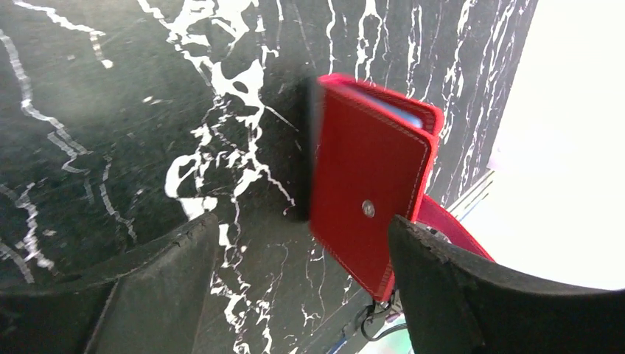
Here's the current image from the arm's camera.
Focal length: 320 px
Q1. Compare the surface at (58, 210) with the surface at (622, 164): which one is closer to the camera?
A1. surface at (58, 210)

Q2. what's the real distance the surface at (102, 85) to the surface at (622, 164)
Give it in inches. Digits only.
A2. 25

Q3. How much farther away does the surface at (609, 91) sit than the surface at (424, 292), in inches? Digits only.
A3. 13

